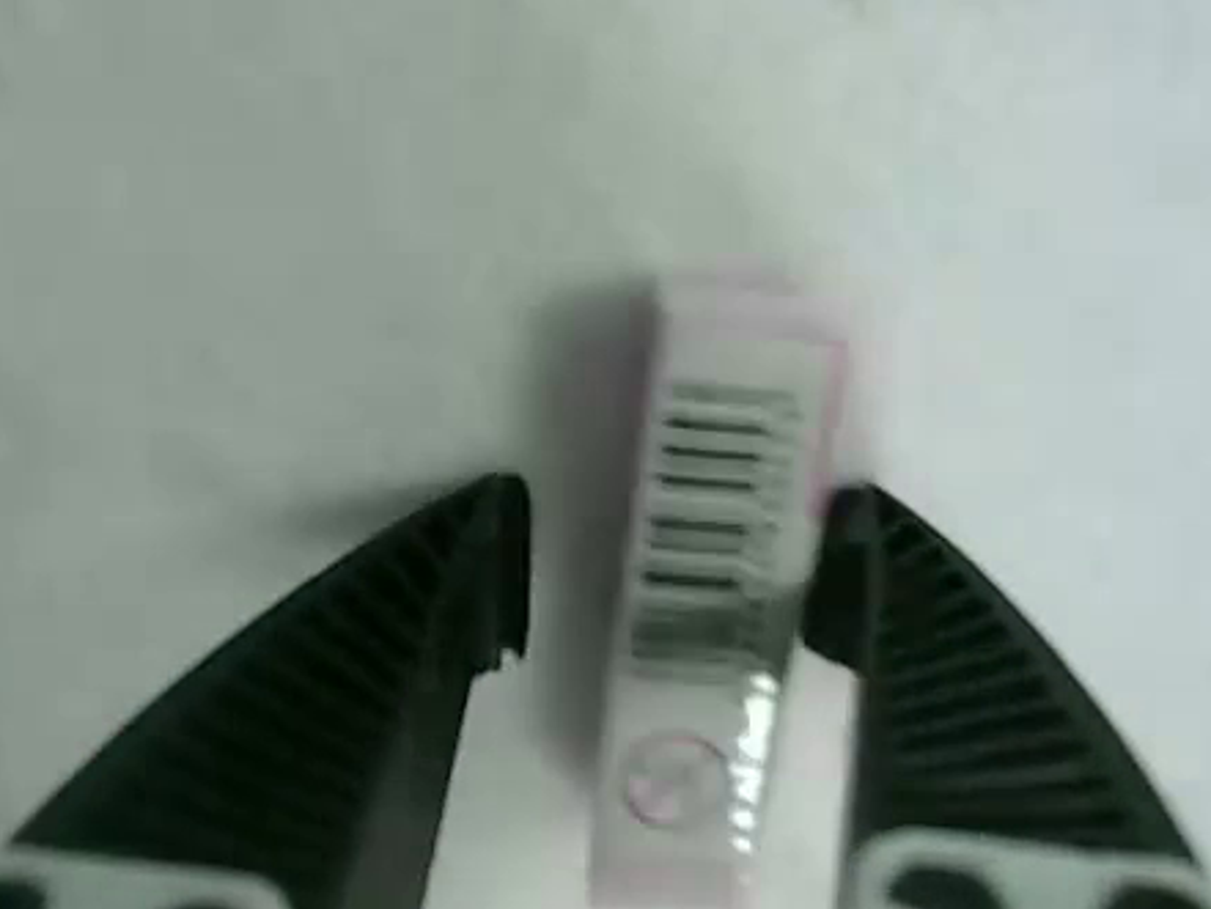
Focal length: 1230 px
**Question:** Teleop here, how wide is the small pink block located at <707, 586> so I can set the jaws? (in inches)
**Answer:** I'd put it at 0.7 in.

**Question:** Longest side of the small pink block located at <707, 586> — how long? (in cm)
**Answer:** Estimated 6.6 cm.

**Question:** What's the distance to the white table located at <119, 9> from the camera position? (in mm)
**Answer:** Roughly 118 mm.

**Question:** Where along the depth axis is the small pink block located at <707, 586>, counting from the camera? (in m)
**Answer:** Its depth is about 0.126 m.

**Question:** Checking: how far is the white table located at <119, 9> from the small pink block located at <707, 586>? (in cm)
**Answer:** Approximately 8.0 cm.

